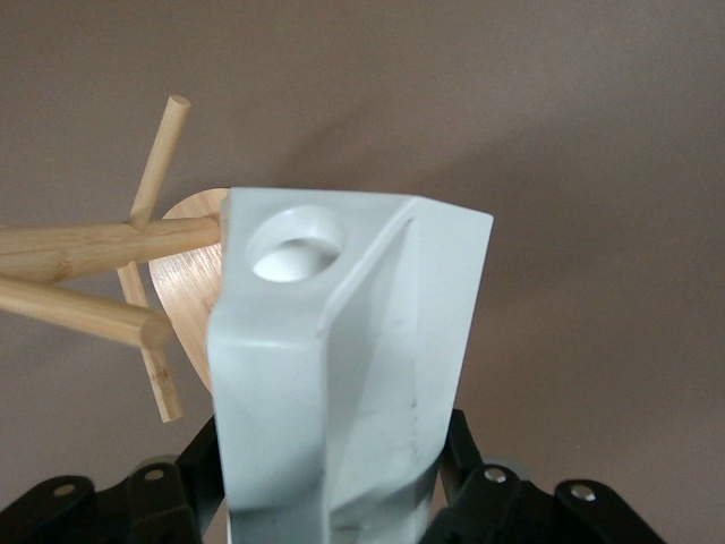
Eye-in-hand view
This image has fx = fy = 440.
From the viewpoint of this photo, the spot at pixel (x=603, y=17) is 35.5 cm away.
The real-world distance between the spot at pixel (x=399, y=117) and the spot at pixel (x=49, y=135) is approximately 29.4 cm.
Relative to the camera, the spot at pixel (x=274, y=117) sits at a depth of 36.5 cm.
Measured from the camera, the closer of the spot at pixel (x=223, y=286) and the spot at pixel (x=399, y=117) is the spot at pixel (x=223, y=286).
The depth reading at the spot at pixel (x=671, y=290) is 38.9 cm.
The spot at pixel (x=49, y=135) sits 36.5 cm from the camera.
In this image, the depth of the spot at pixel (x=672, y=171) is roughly 37.3 cm.
